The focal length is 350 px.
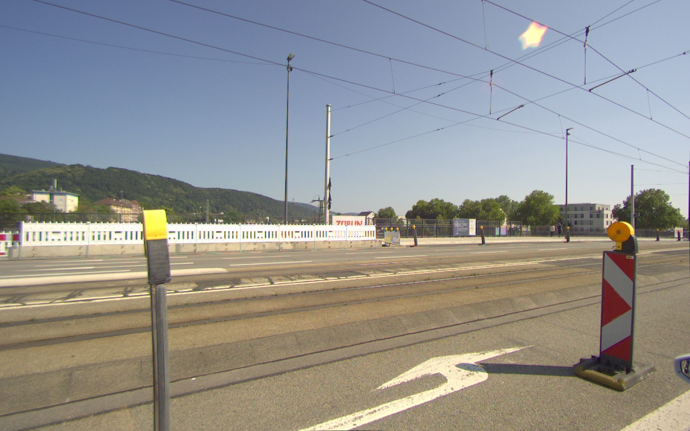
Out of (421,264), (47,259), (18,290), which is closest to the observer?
(18,290)

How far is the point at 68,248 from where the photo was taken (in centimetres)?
1487

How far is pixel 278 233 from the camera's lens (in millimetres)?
19914

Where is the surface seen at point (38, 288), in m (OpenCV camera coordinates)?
(-5.47, 1.20, 6.27)

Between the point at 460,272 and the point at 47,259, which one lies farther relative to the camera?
the point at 47,259

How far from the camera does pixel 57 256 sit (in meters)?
14.5

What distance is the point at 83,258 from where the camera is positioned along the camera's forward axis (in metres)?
13.3

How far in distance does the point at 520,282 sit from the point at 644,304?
204 cm

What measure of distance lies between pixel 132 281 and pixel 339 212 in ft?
79.4

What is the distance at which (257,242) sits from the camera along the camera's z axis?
1914 cm

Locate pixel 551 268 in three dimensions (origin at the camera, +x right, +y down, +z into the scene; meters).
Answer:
(5.54, 1.31, 9.63)

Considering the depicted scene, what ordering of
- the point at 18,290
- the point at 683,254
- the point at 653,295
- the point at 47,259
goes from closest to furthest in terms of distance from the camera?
the point at 18,290
the point at 653,295
the point at 47,259
the point at 683,254

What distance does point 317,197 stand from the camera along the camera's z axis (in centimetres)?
5091

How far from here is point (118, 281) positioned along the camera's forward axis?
7.14 meters

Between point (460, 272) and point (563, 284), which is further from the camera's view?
point (460, 272)

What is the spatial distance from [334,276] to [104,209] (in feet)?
69.8

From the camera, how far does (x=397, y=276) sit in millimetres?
7898

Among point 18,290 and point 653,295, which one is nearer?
point 18,290

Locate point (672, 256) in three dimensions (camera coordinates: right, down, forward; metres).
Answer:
(12.34, 1.40, 13.45)

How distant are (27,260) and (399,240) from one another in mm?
21914

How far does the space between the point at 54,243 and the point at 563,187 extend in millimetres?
45876

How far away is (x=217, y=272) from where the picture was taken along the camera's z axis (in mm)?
8347

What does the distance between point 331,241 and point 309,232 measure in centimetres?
146
